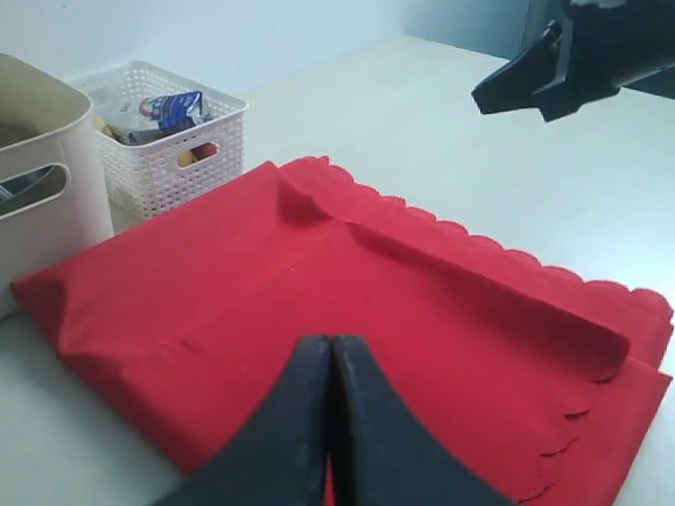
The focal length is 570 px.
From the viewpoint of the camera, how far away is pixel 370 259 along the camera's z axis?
1.674ft

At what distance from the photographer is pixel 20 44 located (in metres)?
0.60

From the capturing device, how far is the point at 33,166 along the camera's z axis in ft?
1.35

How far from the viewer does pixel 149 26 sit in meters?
0.70

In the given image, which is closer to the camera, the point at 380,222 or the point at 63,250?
the point at 63,250

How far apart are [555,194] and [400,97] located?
31.0 cm

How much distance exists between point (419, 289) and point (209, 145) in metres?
0.27

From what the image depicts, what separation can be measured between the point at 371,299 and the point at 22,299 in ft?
0.89

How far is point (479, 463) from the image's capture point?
35.8 cm

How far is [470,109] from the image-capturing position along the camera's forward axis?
809mm

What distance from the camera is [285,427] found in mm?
82

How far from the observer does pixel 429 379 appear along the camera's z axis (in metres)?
0.41

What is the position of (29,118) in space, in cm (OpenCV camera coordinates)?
(-30.3, -13.3, 56.0)

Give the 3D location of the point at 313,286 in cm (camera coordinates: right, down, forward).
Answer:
(-2.1, 2.8, 48.3)

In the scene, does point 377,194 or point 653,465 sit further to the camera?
point 377,194

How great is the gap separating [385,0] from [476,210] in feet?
1.95

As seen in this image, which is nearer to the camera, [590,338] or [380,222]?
[590,338]

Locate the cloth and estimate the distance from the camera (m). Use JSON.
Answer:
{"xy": [344, 297], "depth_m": 0.472}
